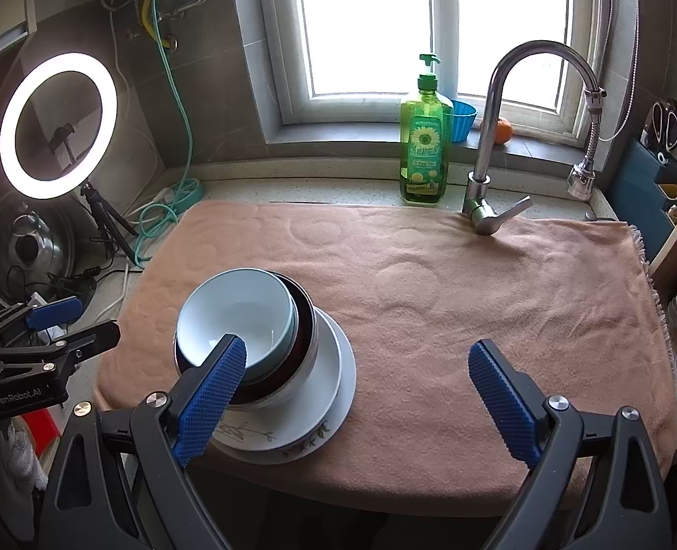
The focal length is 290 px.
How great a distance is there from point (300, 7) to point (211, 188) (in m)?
0.494

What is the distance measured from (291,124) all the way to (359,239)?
1.379 feet

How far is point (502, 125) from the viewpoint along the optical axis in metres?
0.474

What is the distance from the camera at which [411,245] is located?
16.93 inches

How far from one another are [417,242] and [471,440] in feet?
0.954

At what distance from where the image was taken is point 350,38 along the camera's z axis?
504mm

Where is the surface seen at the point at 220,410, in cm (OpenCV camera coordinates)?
(-4.3, 5.0, 9.4)

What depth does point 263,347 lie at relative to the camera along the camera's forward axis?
0.250m

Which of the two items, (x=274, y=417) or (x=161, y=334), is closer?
(x=274, y=417)

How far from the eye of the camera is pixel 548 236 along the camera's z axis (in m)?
0.403

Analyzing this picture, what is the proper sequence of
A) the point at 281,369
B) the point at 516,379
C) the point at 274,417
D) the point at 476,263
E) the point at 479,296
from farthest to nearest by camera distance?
the point at 476,263 → the point at 479,296 → the point at 274,417 → the point at 281,369 → the point at 516,379

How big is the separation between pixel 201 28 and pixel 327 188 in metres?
0.467

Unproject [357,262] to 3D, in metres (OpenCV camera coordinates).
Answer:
(0.026, -0.018, 0.419)

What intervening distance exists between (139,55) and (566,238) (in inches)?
39.51

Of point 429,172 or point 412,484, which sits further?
point 429,172

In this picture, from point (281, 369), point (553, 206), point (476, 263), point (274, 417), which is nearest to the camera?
point (281, 369)

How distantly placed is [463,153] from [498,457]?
0.537m

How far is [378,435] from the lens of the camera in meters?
0.272

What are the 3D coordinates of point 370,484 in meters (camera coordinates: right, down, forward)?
(0.029, 0.212, 0.241)

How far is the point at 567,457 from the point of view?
47 millimetres

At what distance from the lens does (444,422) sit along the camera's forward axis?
0.270 m

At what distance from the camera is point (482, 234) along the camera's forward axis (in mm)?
417

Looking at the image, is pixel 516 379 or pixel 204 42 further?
pixel 204 42
